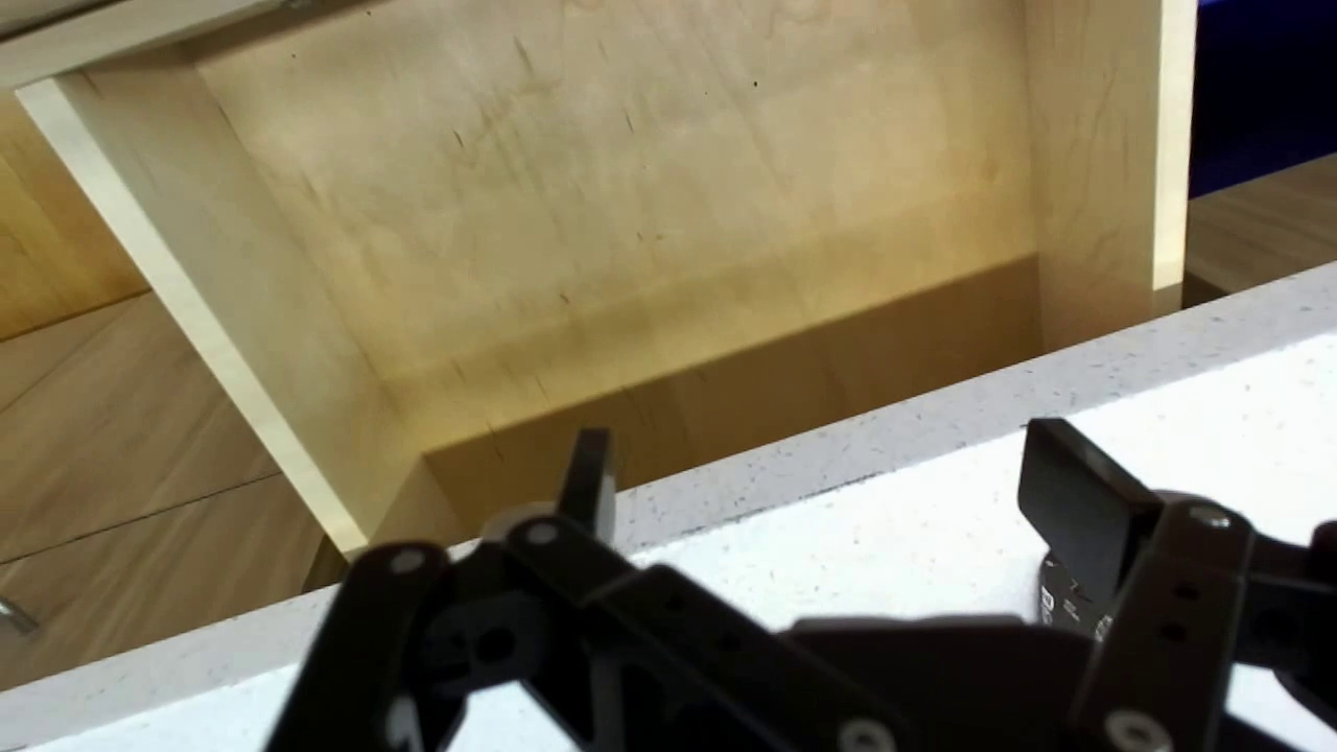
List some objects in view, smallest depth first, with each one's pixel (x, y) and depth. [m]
black object with white lettering: [620, 655]; 0.090 m
open wooden drawer: [420, 247]; 0.356 m
wooden cabinet: [1269, 228]; 0.371 m
wooden cabinet: [169, 572]; 0.397 m
wooden cabinet: [110, 417]; 0.623 m

